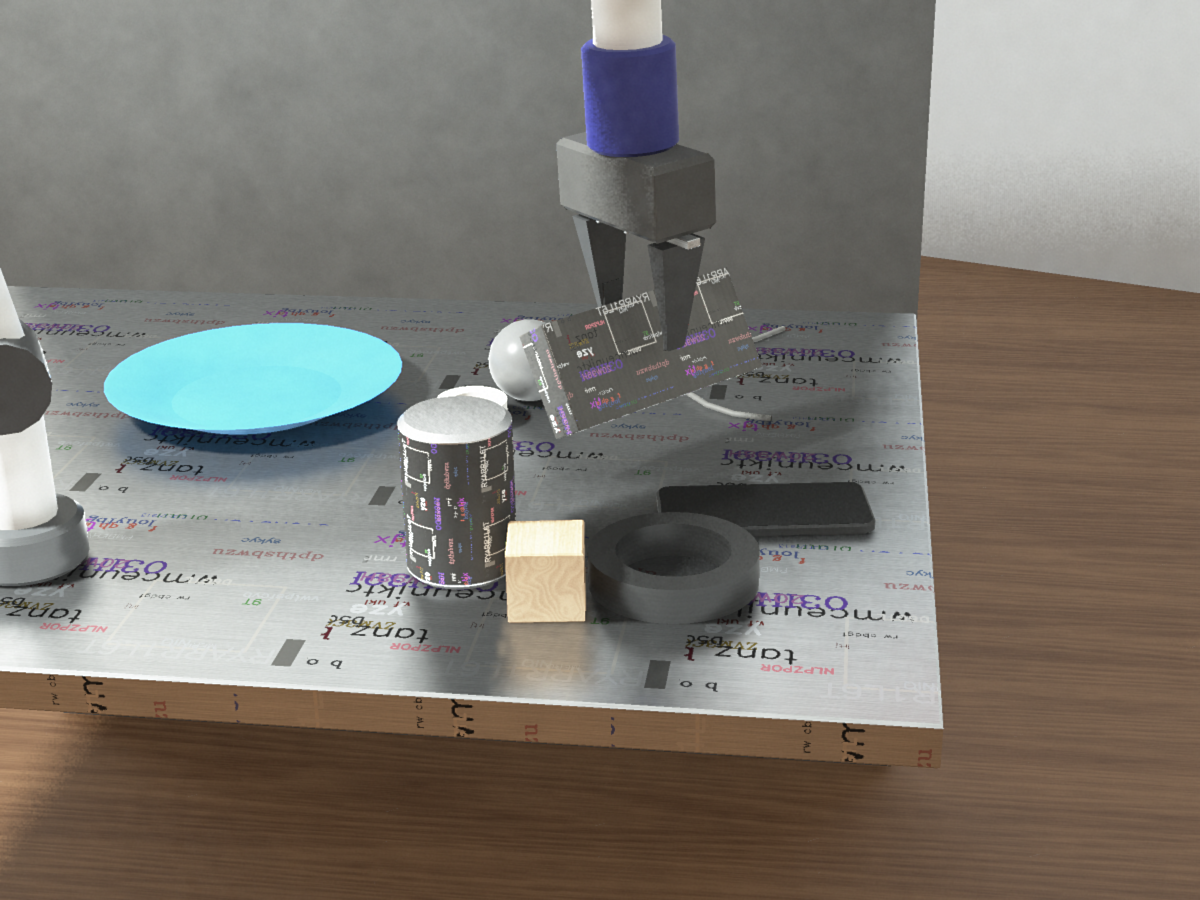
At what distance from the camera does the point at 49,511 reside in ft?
3.87

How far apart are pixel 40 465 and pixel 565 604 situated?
0.36 meters

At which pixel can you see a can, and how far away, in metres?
[457, 490], 1.122 metres

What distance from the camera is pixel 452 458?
43.80 inches

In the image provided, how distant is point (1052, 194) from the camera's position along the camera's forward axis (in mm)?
3705

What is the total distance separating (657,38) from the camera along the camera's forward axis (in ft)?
3.96

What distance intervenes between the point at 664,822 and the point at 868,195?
731mm

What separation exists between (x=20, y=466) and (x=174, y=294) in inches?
23.38

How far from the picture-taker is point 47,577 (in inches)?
46.07

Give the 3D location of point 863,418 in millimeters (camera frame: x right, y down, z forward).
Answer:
(210, -25, 1408)

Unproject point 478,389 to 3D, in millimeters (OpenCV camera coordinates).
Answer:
(-98, -49, 1427)

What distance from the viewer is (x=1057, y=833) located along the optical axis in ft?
6.42

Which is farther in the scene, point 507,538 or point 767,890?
point 767,890

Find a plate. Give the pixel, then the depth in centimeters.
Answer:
(253, 377), 150.2 centimeters

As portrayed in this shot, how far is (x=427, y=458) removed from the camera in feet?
3.66

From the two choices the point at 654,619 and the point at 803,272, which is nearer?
the point at 654,619

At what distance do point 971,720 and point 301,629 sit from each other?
1259 mm

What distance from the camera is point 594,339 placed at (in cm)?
127.8

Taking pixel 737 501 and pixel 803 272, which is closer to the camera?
pixel 737 501
